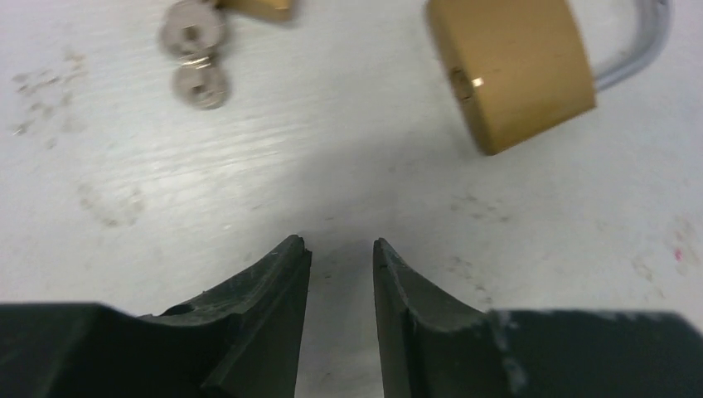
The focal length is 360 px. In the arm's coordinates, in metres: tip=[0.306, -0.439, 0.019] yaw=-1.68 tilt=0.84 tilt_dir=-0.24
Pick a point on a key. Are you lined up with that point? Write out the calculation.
Key: at (194, 29)
Spot straight below the gripper: (336, 242)
Error right in the picture ≈ -0.053 m
Error up in the picture ≈ 0.082 m
Picture right, in the arm's axes = (cos(yaw), sin(yaw)) = (cos(-1.68), sin(-1.68)) = (-0.109, -0.994)
Picture up, in the arm's axes = (-sin(yaw), cos(yaw)) = (0.994, -0.109)
Move = error right · picture right + error up · picture up = -0.053 · (-0.109, -0.994) + 0.082 · (0.994, -0.109) = (0.087, 0.044) m
New position = tip + move = (0.306, -0.439) + (0.087, 0.044) = (0.393, -0.395) m
Distance to move = √(0.087² + 0.044²) = 0.097 m
Lined up (within 0.02 m)? 0.097 ≥ 0.02, so no
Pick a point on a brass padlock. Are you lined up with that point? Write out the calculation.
Brass padlock: at (508, 41)
Spot straight below the gripper: (336, 242)
Error right in the picture ≈ 0.062 m
Error up in the picture ≈ 0.078 m
Picture right, in the arm's axes = (cos(yaw), sin(yaw)) = (cos(-1.68), sin(-1.68)) = (-0.109, -0.994)
Picture up, in the arm's axes = (-sin(yaw), cos(yaw)) = (0.994, -0.109)
Move = error right · picture right + error up · picture up = 0.062 · (-0.109, -0.994) + 0.078 · (0.994, -0.109) = (0.071, -0.070) m
New position = tip + move = (0.306, -0.439) + (0.071, -0.070) = (0.377, -0.509) m
Distance to move = √(0.071² + (-0.070)²) = 0.100 m
Lined up (within 0.02 m)? 0.100 ≥ 0.02, so no
